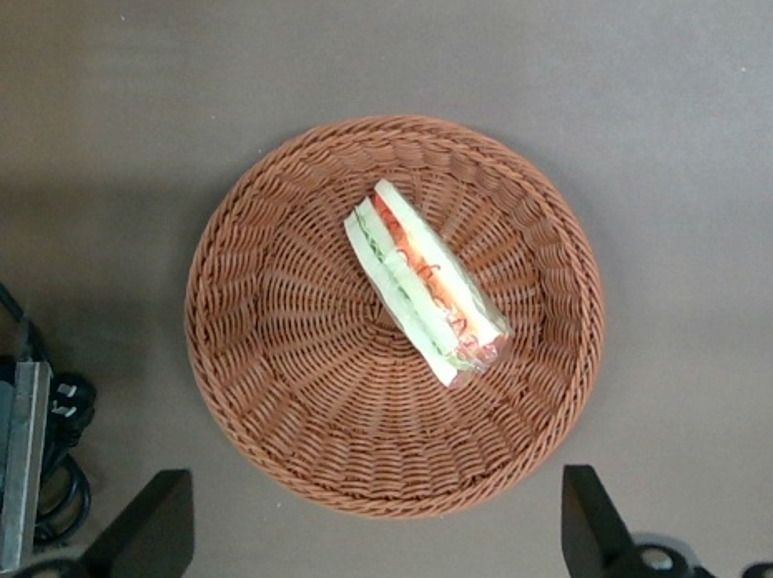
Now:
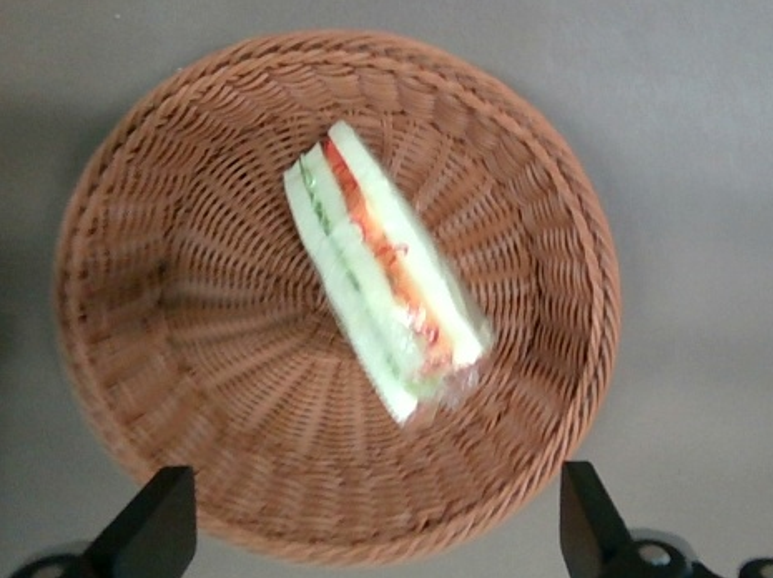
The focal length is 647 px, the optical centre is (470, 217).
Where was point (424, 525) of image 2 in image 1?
[471, 480]
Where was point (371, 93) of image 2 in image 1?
[403, 157]
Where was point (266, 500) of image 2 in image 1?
[349, 471]
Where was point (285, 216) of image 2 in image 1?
[346, 252]
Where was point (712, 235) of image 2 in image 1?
[674, 238]
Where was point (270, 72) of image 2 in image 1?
[330, 149]
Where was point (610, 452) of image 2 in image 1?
[608, 413]
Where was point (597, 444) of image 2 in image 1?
[597, 407]
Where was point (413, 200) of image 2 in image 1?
[440, 231]
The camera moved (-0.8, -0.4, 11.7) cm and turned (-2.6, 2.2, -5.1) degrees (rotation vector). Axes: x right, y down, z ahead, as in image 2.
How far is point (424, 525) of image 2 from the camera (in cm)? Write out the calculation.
In image 1: (471, 480)
Lens distortion: small
Corrected for the turn = (471, 480) rotated by (2.6, -2.2, 5.1) degrees = (425, 445)
Shift in y = 445 − 525 = -80 px
Pixels from centre = 445 − 217 = 228 px
Depth = (focal length × move down − pixels from centre × move ahead) / shift = (647 × (-0.4) − 228 × 11.7) / (-80) = (-258.8 − 2667.6) / (-80) = -2926.4 / (-80) = 36.6 cm
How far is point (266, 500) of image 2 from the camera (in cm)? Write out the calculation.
In image 1: (349, 471)
Lens distortion: small
Corrected for the turn = (349, 471) rotated by (2.6, -2.2, 5.1) degrees = (305, 427)
Shift in y = 427 − 500 = -73 px
Pixels from centre = 427 − 217 = 210 px
Depth = (focal length × move down − pixels from centre × move ahead) / shift = (647 × (-0.4) − 210 × 11.7) / (-73) = (-258.8 − 2457) / (-73) = -2715.8 / (-73) = 37.2 cm
